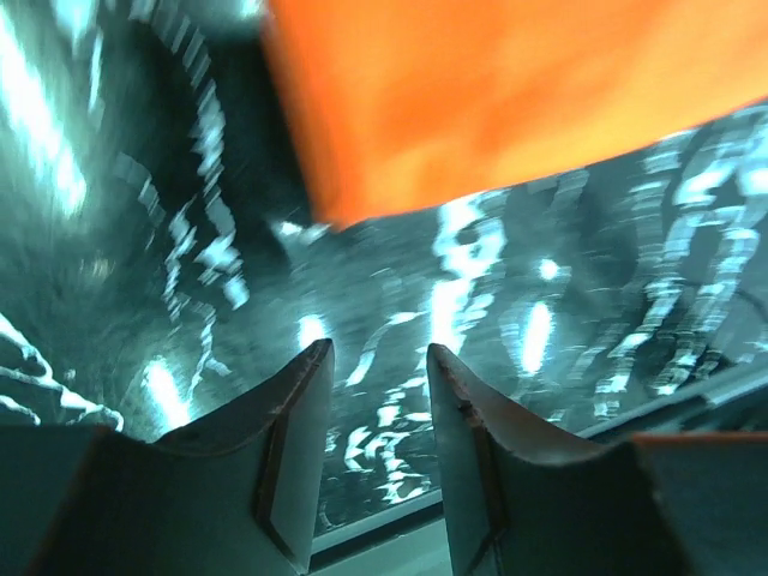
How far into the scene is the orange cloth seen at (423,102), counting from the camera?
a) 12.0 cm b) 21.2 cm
a)
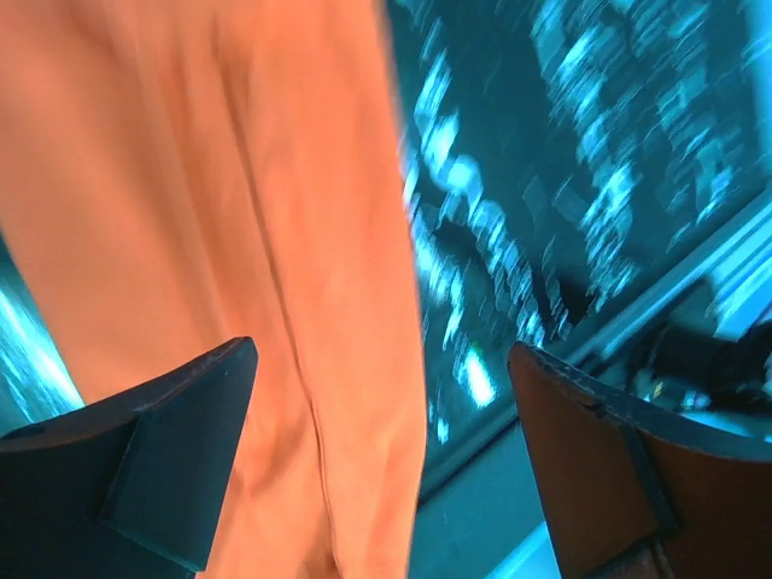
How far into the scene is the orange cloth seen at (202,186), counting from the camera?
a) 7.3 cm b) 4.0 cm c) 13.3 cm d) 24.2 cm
d)
